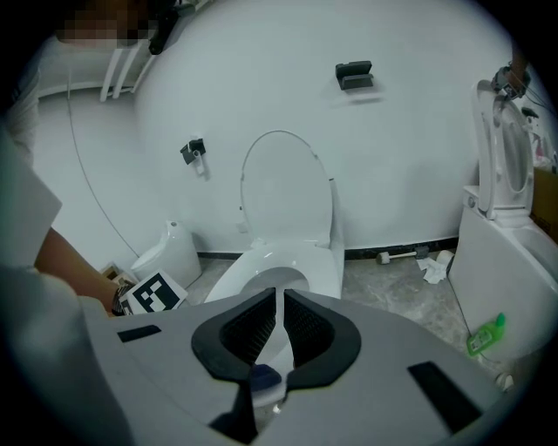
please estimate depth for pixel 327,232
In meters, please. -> 0.429 m
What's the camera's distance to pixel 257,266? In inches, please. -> 17.1 in
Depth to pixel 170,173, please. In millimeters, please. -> 1065 mm
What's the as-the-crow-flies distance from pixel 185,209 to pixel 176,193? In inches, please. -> 7.6 in
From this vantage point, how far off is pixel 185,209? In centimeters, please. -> 121.7 cm
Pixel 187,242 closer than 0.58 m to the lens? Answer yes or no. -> no
